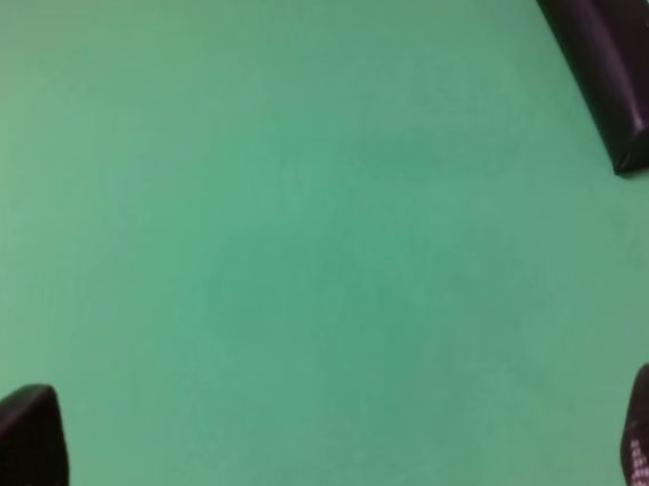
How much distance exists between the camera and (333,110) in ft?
1.516

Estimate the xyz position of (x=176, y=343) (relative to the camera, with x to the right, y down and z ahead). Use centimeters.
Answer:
(-8.0, 5.4, 37.6)

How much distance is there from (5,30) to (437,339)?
380 millimetres

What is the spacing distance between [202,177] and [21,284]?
12.2 centimetres

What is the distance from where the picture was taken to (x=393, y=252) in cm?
40.5

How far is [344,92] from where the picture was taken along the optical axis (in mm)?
470

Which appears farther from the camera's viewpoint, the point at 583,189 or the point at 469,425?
the point at 583,189

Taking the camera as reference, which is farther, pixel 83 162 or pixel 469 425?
pixel 83 162

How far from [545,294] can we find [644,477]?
288 mm

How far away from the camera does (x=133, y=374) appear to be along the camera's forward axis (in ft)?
1.205

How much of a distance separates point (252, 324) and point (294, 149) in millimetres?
125

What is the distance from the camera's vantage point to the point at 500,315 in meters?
0.383

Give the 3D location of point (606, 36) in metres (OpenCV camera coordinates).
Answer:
(0.177, -0.130, 0.447)

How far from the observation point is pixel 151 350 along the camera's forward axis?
374mm

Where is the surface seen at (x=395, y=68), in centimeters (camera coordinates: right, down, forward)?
(4.8, -12.0, 48.2)

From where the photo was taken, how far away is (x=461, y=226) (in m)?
0.414

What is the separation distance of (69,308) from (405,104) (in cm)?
24.6

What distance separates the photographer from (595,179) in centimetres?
43.1

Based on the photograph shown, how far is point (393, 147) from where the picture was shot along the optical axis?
44.6 cm

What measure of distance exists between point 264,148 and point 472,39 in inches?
6.74

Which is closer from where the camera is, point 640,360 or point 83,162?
point 640,360
